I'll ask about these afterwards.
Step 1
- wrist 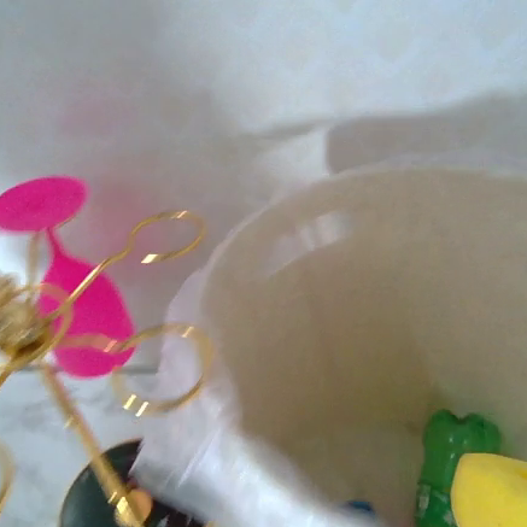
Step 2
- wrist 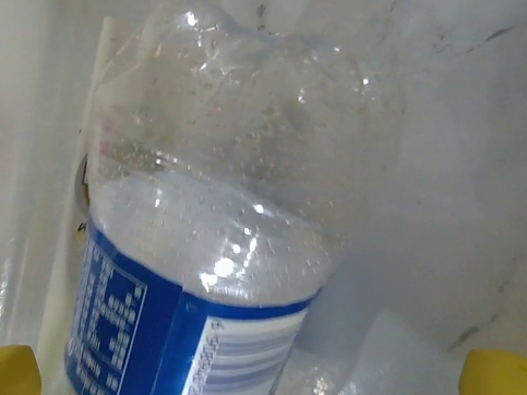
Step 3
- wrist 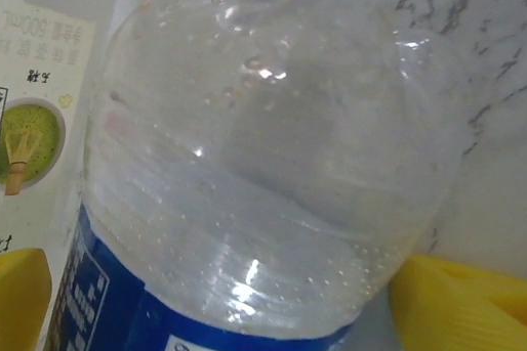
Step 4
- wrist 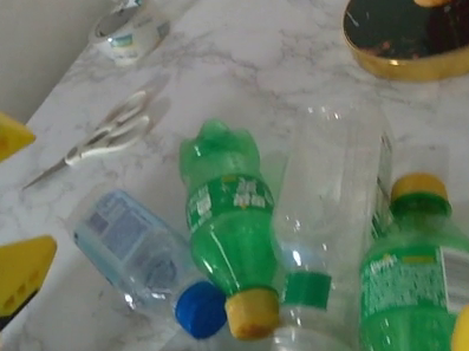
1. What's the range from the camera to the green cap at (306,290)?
about 23.9 cm
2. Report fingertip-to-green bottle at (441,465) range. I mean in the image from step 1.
about 37.0 cm
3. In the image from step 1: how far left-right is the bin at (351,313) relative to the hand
11.0 cm to the right
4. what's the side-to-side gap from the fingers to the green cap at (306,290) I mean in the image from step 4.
4.2 cm to the right
